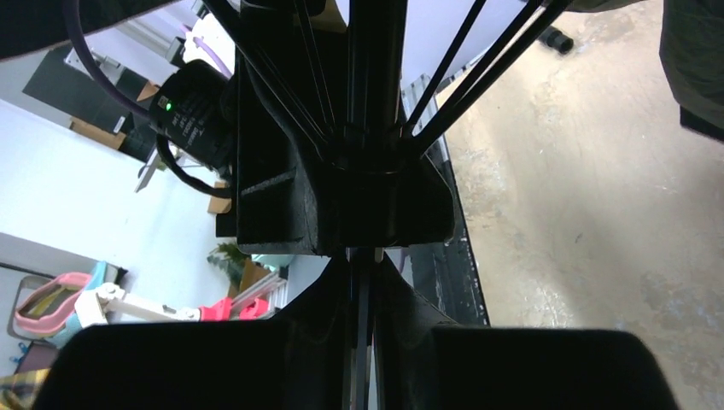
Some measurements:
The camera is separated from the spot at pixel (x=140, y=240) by 2441 mm.
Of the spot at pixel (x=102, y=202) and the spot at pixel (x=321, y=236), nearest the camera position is the spot at pixel (x=321, y=236).
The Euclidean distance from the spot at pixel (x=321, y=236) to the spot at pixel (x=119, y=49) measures 1089 mm.
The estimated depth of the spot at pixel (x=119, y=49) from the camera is 906 mm.
